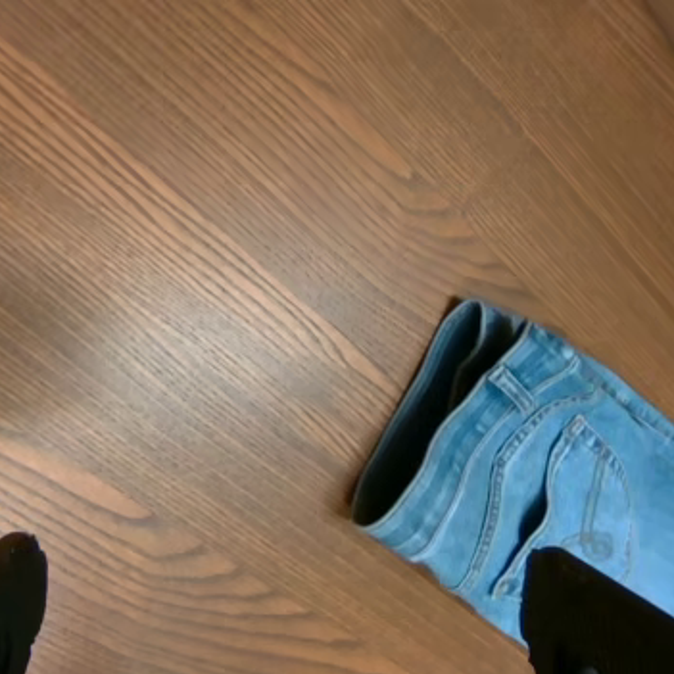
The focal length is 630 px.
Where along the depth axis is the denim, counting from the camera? 47.5 cm
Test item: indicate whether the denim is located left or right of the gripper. right
